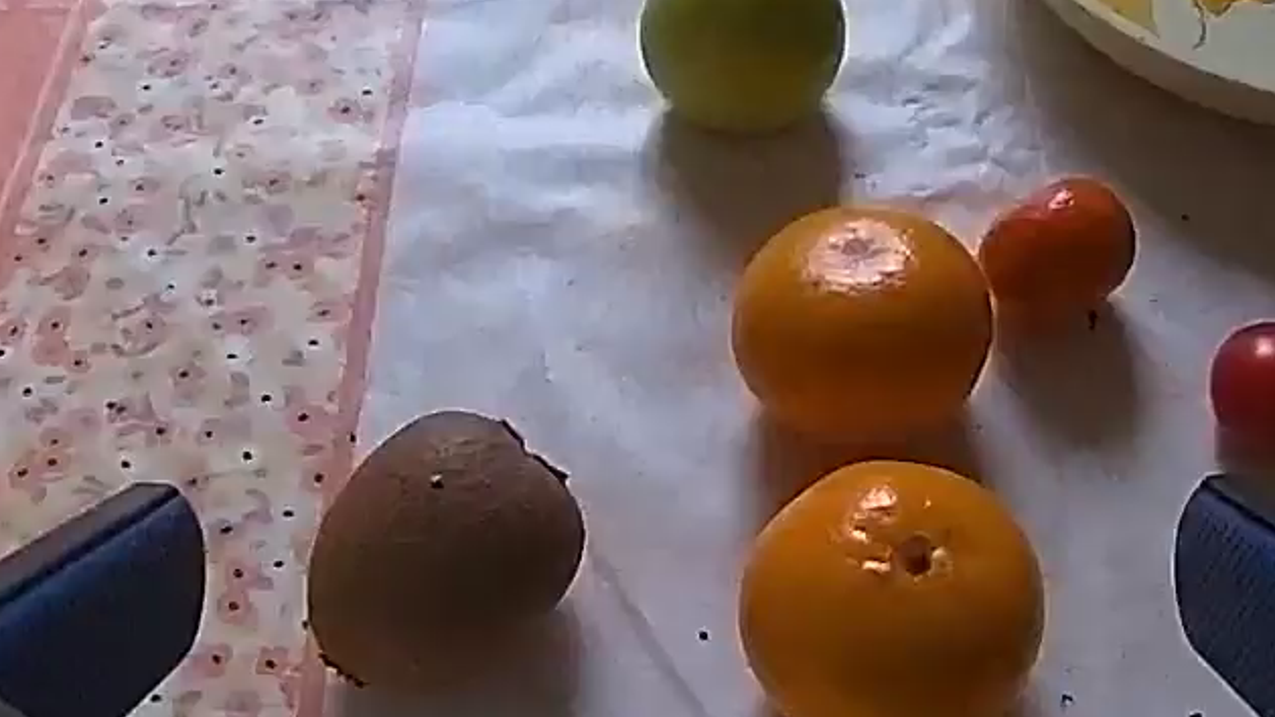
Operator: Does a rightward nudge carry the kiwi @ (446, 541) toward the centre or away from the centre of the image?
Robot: toward the centre
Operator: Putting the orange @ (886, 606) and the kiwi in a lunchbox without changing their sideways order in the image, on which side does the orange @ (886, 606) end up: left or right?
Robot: right
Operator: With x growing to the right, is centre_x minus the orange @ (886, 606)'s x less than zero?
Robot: yes
